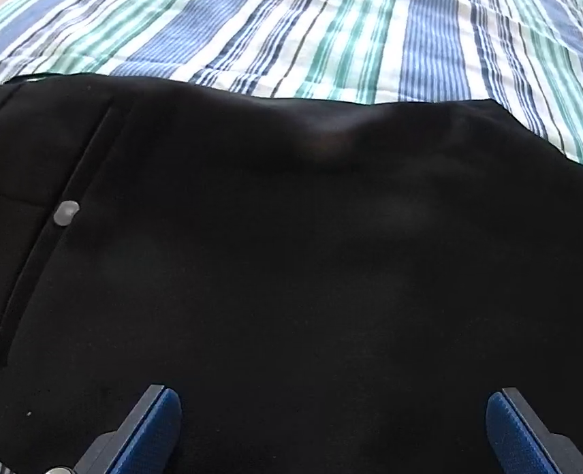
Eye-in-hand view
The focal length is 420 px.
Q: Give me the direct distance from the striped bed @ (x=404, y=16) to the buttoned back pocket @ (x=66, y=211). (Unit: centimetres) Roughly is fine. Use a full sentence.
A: The 3D distance between the striped bed @ (x=404, y=16) and the buttoned back pocket @ (x=66, y=211) comes to 35cm.
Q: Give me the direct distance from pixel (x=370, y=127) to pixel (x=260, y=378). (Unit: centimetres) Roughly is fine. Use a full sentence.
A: The 3D distance between pixel (x=370, y=127) and pixel (x=260, y=378) comes to 14cm.
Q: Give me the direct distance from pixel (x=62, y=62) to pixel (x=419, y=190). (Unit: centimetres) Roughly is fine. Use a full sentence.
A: The 3D distance between pixel (x=62, y=62) and pixel (x=419, y=190) comes to 29cm.
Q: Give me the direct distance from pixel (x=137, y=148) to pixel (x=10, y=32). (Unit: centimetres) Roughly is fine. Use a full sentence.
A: The 3D distance between pixel (x=137, y=148) and pixel (x=10, y=32) comes to 32cm.
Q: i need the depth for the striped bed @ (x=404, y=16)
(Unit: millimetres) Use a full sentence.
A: Seen from the camera, the striped bed @ (x=404, y=16) lies at a depth of 354mm.
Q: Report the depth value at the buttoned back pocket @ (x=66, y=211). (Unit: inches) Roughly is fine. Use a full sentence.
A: The range from the camera to the buttoned back pocket @ (x=66, y=211) is 6in.
